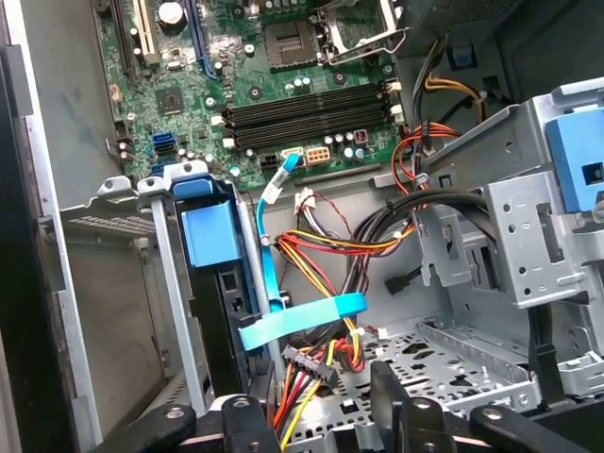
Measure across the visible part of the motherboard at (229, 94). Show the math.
Physical size ~ 24.1 cm
Opposite edges: (109, 94), (397, 94)
Size in pixels = 397 - 109 = 288 px
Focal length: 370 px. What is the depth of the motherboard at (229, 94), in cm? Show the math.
Depth = focal length * physical size / size in pixels = 370 * 24.1 / 288 = 31.0 cm
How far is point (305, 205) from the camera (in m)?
0.311
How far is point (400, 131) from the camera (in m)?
0.324
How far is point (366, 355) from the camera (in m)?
0.293
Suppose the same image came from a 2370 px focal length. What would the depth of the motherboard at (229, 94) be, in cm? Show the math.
Depth = focal length * physical size / size in pixels = 2370 * 24.1 / 288 = 198.3 cm
